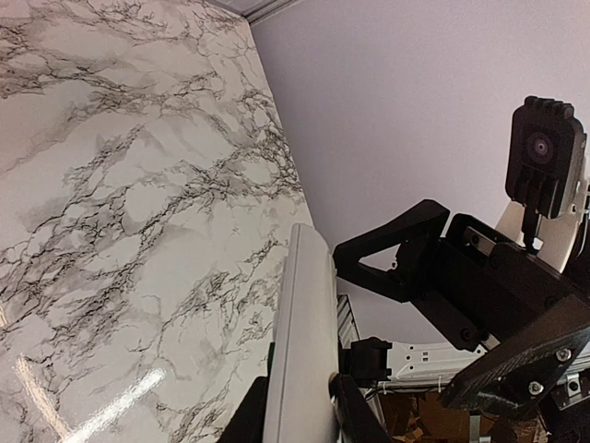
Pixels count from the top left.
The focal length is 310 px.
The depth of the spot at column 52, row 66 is 22.6 centimeters.
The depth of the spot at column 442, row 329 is 16.8 centimeters.
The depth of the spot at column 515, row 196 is 13.7 centimeters.
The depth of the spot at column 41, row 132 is 21.9 centimeters.
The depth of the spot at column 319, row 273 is 11.7 centimeters.
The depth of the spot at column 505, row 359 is 8.3 centimeters.
